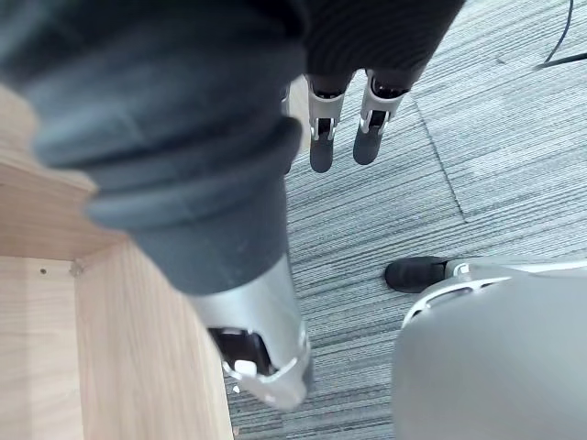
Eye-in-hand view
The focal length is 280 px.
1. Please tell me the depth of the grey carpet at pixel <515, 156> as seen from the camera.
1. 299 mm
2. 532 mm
2
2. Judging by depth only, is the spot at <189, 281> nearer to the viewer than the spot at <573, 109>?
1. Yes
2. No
1
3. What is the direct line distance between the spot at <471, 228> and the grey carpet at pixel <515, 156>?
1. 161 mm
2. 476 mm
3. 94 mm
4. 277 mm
1
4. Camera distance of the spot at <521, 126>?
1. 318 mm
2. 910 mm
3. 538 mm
3
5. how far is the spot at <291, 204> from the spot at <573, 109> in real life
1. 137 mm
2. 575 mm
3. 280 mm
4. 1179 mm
2
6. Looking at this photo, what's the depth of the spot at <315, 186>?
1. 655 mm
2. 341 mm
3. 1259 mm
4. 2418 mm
1
